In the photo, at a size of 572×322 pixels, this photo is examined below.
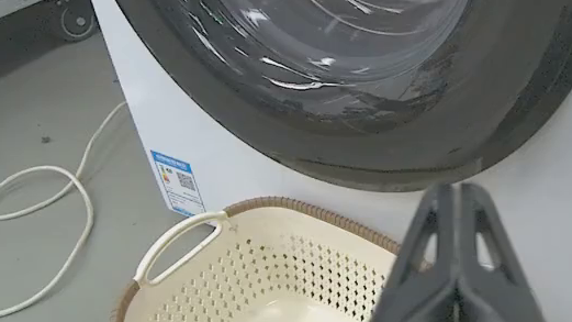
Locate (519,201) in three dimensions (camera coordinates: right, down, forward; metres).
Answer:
(0.212, 0.038, 0.464)

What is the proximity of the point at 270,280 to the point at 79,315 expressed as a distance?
0.249 m

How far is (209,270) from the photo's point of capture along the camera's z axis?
0.661 meters

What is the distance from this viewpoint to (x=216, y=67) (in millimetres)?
563

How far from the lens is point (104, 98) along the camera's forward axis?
1232 millimetres

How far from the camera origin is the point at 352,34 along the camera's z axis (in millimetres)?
505

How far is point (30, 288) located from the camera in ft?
2.725

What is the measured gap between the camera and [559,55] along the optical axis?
1.057ft

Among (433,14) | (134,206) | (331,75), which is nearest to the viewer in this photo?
(433,14)

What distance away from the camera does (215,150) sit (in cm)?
70.5

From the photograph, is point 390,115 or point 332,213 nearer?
point 390,115

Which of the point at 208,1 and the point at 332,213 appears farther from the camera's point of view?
the point at 332,213

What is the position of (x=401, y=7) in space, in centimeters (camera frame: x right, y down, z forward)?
(9.6, -13.2, 45.2)

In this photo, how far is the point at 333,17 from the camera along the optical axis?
0.511m

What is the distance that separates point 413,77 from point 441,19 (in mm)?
53

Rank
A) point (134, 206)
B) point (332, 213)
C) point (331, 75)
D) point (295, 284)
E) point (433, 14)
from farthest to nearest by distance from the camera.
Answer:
point (134, 206), point (295, 284), point (332, 213), point (331, 75), point (433, 14)

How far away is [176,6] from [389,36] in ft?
0.694

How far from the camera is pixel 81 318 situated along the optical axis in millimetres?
771

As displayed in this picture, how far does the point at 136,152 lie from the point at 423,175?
0.698 meters

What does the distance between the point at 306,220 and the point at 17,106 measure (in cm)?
83.6

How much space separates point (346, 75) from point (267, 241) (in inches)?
10.32

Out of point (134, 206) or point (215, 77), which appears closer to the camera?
point (215, 77)

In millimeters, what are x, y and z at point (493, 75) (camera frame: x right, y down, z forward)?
(147, -64, 370)
